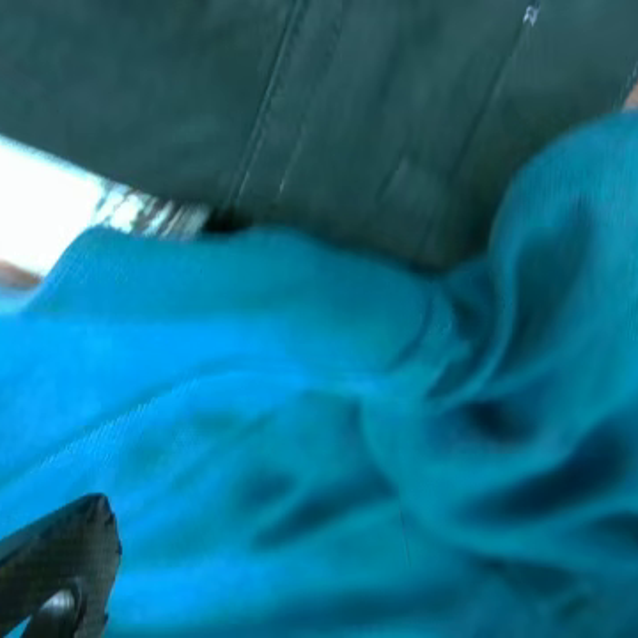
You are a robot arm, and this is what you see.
1. in the cam frame, jaws up or down toward the dark garment near (346, 117)
From the wrist cam's viewpoint, getting the tool on the dark garment near (346, 117) means going up.
2. What left-right shift would put the TCP in line with the dark garment near (346, 117), in cm?
The lateral move that lines the hand up with the dark garment near (346, 117) is 1.1 centimetres left.
3. Quick check: fingertips to the dark garment near (346, 117), along the approach axis, how far, in cm?
Depth-wise, along the approach, the dark garment near (346, 117) lies in front of the fingers by 5.9 centimetres.
